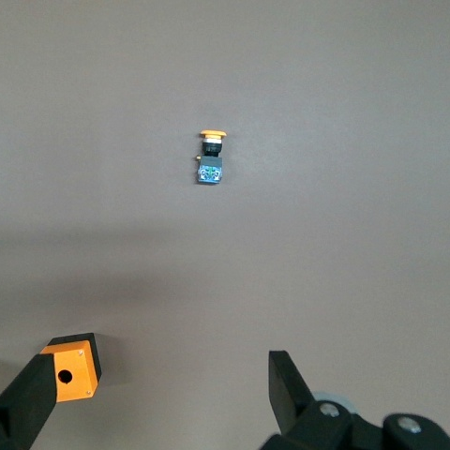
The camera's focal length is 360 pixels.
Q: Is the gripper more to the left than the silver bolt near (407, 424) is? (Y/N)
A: Y
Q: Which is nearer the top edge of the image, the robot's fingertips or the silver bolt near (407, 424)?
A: the robot's fingertips
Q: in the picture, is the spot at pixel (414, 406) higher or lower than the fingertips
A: lower
